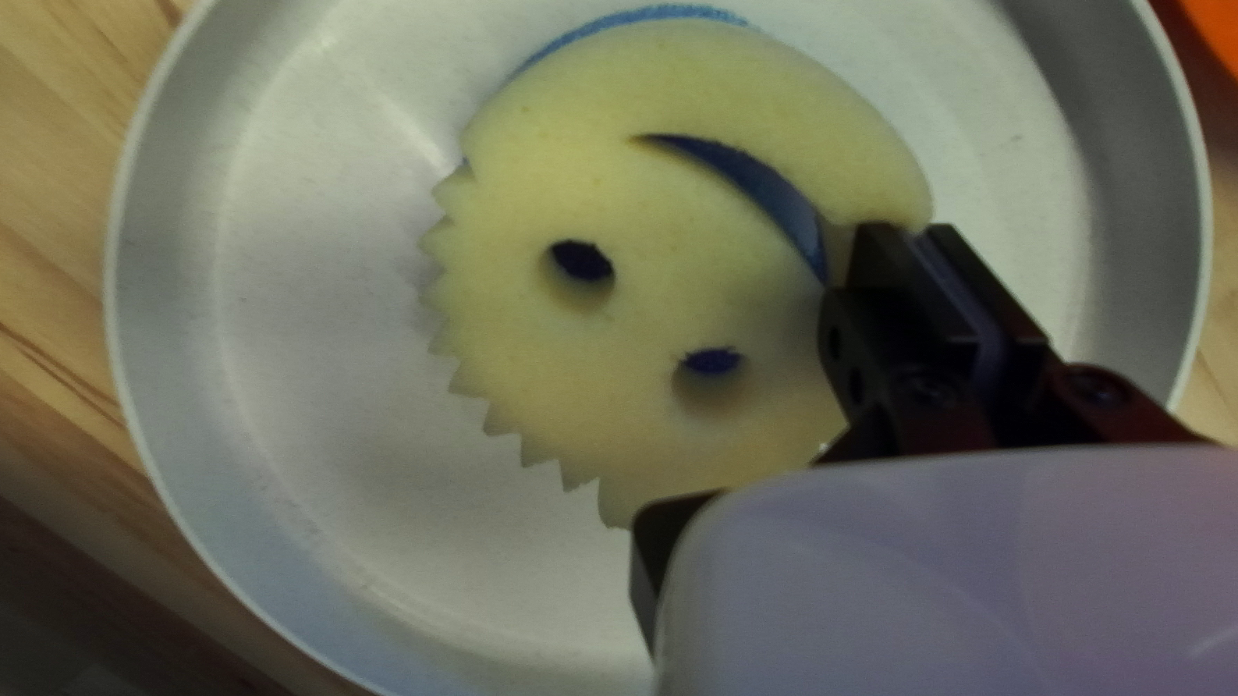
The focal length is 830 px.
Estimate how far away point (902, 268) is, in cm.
13.3
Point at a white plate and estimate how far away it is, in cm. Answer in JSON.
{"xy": [275, 258], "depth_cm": 19.9}
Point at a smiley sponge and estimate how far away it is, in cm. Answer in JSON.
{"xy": [665, 227], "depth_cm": 15.7}
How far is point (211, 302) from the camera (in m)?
0.202
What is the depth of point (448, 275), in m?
0.168
